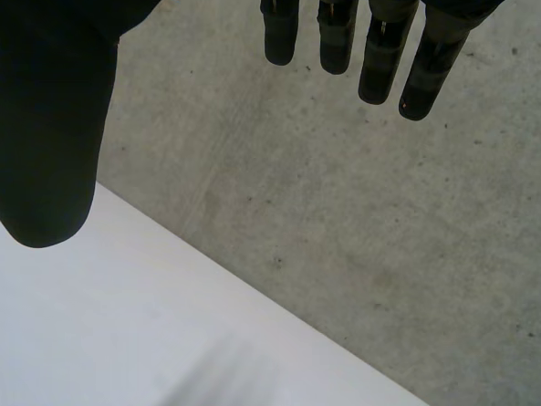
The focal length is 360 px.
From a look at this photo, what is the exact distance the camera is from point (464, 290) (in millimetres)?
635

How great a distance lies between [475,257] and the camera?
2.051ft

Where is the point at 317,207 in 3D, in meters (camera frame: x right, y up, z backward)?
(0.088, -0.009, -0.690)

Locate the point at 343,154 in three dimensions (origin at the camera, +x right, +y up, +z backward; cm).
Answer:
(13.5, 9.0, -66.7)

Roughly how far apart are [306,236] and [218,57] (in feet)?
1.304

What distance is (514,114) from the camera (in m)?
0.590

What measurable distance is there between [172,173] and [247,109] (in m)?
0.211

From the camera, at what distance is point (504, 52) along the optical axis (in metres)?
0.585

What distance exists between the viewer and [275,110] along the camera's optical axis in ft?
2.273

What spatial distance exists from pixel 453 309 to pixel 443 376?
127mm

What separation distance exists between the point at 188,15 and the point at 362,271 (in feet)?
2.013

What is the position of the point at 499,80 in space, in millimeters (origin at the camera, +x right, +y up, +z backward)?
(378, 202, -591)

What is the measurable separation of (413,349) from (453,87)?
47.5 centimetres

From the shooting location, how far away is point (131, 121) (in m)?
0.777

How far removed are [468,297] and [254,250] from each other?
1.311 feet

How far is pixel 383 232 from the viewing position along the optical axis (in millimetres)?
662

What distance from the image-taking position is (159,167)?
0.770 meters

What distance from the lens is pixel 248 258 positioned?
736 mm
